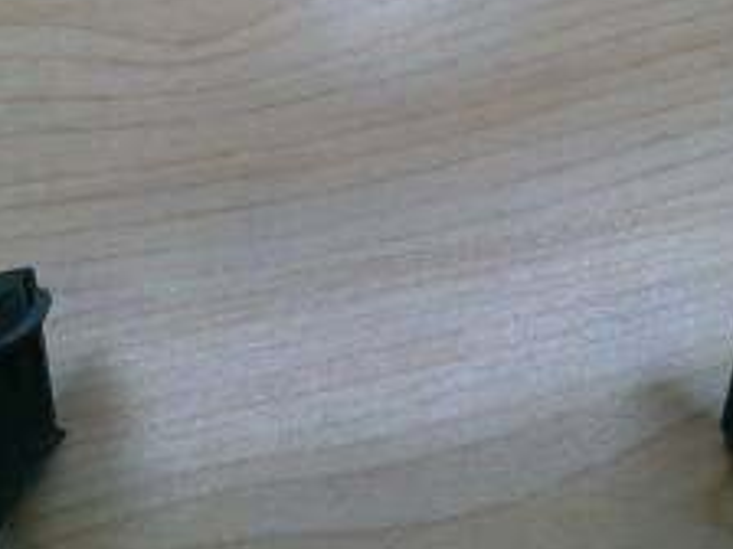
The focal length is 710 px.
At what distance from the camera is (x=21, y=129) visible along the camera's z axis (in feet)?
0.375

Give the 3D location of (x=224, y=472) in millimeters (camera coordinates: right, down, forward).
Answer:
(-19, 26, 93)

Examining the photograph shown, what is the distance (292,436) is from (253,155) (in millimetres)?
47

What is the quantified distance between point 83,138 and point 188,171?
0.063 feet

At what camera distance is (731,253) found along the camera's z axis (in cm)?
11.2

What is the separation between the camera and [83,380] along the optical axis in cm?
9.7

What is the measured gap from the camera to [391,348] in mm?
102

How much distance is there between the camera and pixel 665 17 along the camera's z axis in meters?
0.133

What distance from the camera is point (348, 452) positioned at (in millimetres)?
95

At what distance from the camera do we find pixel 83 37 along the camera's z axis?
124 millimetres

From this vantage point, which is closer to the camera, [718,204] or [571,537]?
[571,537]

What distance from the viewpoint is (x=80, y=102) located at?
11.7 centimetres

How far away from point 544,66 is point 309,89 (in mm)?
41

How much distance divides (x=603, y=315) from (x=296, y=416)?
4.7 cm

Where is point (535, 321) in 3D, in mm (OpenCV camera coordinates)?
(24, 7, 105)

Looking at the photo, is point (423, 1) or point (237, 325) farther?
point (423, 1)

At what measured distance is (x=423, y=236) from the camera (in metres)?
0.110

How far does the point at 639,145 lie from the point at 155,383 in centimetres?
8.6

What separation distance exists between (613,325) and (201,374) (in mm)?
60

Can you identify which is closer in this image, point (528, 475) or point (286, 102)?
point (528, 475)

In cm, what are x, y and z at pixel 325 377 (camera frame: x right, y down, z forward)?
(-0.6, 1.4, 9.9)
